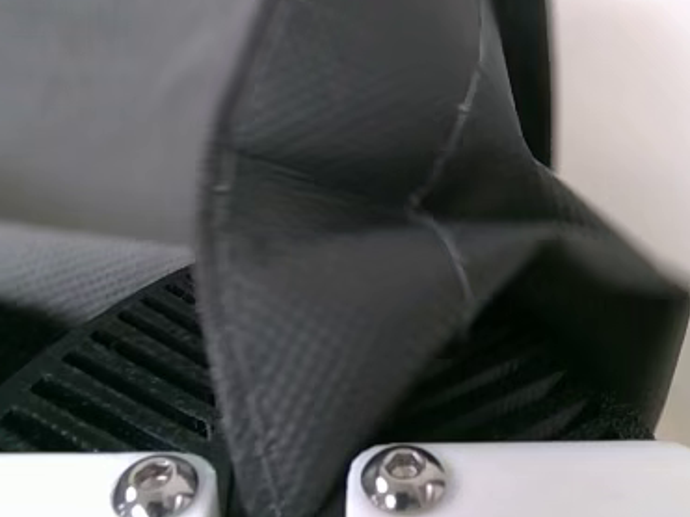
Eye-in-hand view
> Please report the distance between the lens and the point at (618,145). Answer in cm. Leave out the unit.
34.6
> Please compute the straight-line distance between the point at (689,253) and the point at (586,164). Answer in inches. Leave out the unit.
2.7
